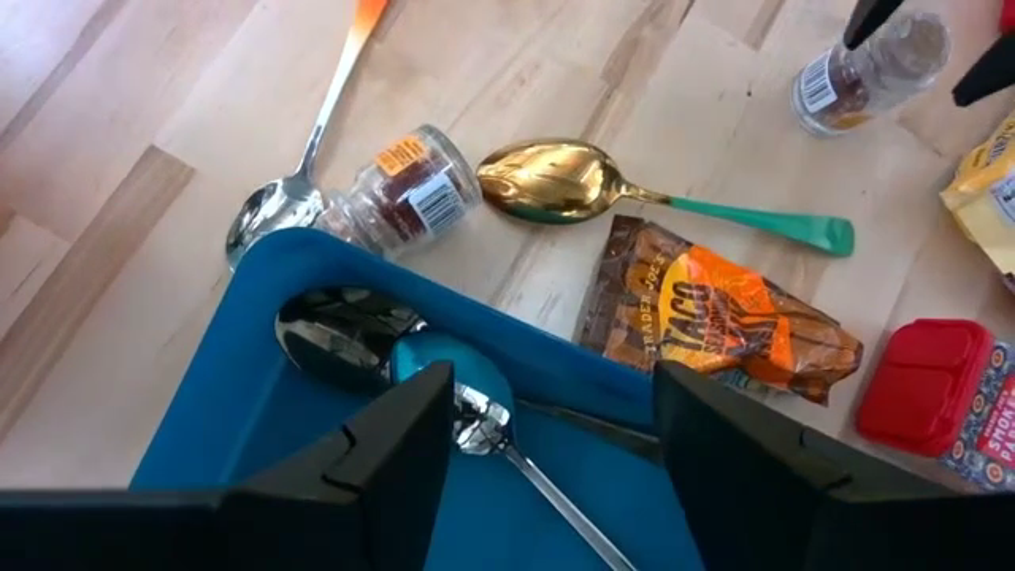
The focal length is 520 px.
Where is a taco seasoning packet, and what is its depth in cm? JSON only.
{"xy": [682, 308], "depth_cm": 23.6}
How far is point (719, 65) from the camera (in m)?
0.269
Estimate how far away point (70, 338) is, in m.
0.209
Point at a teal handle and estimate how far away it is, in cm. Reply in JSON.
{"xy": [827, 232], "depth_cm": 26.0}
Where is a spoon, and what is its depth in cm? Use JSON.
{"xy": [551, 180], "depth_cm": 23.3}
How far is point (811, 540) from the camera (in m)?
0.061
